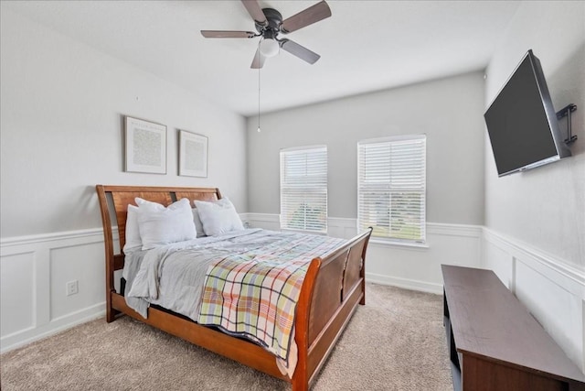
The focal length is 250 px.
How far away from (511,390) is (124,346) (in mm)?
2567

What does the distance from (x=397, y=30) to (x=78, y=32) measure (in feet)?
9.59

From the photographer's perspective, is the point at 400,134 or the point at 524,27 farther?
the point at 400,134

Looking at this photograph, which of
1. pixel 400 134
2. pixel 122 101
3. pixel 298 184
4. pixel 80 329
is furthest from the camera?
pixel 298 184

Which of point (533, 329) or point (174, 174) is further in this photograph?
point (174, 174)

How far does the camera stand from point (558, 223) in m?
1.36

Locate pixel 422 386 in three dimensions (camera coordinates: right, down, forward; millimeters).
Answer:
(859, 1260, 1648)

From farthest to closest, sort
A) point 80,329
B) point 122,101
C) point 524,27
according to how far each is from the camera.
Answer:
point 122,101
point 80,329
point 524,27

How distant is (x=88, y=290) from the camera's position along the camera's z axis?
99.3 inches

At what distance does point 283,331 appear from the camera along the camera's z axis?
147cm

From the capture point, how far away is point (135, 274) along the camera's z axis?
232 centimetres

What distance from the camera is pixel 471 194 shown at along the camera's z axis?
9.96 feet

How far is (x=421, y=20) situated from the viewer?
2.11 meters

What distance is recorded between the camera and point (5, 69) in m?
2.02

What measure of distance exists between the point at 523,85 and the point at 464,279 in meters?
1.46

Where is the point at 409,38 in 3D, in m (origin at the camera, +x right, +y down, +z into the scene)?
(1.10, -1.48, 2.36)

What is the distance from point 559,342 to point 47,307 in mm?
3719

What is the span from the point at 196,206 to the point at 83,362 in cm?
174

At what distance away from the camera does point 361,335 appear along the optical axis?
7.32ft

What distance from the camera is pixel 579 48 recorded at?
1.19 meters

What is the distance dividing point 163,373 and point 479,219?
353 centimetres

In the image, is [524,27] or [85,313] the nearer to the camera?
[524,27]

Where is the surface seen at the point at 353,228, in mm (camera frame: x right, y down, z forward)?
(913, 495, 3756)
